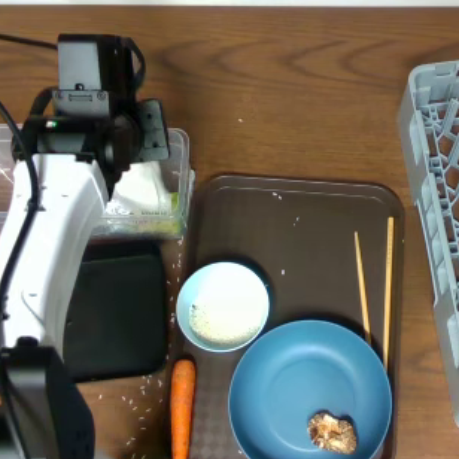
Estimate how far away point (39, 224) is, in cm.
50.1
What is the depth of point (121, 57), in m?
0.636
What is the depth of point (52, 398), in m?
0.432
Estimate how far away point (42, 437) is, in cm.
43.6
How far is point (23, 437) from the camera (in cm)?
43.6
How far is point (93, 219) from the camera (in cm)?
55.8
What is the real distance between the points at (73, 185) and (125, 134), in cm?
10.2
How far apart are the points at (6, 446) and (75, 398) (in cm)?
5.2
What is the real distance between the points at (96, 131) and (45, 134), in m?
0.041
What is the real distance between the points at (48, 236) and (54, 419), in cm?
13.6
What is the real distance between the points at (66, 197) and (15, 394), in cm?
16.3
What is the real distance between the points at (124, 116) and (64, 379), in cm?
31.9
